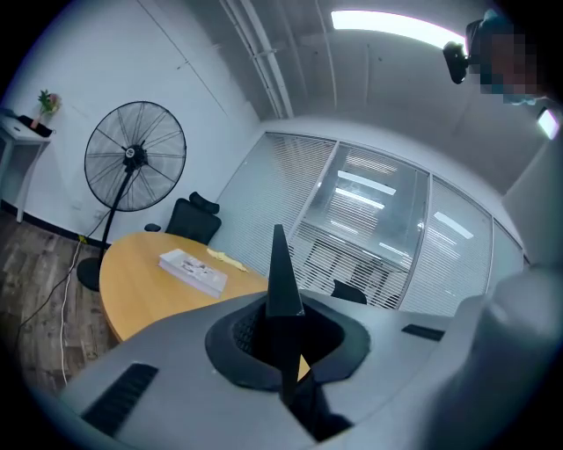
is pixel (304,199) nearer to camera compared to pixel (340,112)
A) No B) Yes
B)
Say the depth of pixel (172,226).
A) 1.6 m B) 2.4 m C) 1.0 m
C)
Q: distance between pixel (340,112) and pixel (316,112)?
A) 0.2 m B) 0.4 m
B)
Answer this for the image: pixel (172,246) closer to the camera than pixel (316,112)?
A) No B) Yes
B)
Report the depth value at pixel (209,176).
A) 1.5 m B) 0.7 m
A)
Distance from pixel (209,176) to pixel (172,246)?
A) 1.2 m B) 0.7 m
A)
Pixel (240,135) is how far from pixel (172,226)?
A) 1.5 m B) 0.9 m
A)
